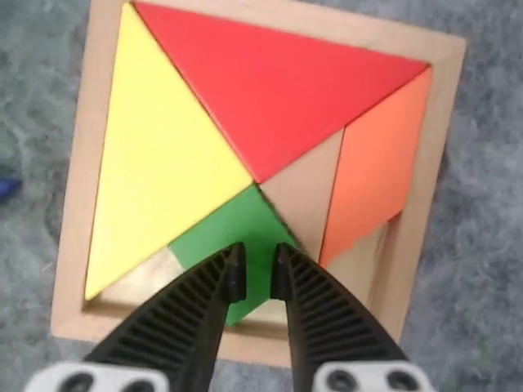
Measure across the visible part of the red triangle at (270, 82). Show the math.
True size ≈ 4.8 cm
Opposite edges: (251, 172), (281, 31)
Apparent size = √((281 − 251)² + (172 − 31)²) = 144 px
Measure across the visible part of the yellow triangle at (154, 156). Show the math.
True size ≈ 4.8 cm
Opposite edges: (104, 150), (245, 169)
Apparent size = √((245 − 104)² + (169 − 150)²) = 142 px
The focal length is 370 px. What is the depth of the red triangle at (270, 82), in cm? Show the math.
Depth = focal length × true size / apparent size = 370 × 4.8 / 144 = 12.3 cm
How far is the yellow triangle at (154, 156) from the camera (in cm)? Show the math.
Depth = focal length × true size / apparent size = 370 × 4.8 / 142 = 12.5 cm
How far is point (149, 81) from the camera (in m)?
0.124
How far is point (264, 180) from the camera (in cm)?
12.8
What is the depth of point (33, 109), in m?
0.132
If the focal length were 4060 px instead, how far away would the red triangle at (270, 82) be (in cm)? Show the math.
Depth = focal length × true size / apparent size = 4060 × 4.8 / 144 = 135.3 cm
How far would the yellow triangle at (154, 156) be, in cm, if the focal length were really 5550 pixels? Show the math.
Depth = focal length × true size / apparent size = 5550 × 4.8 / 142 = 187.6 cm
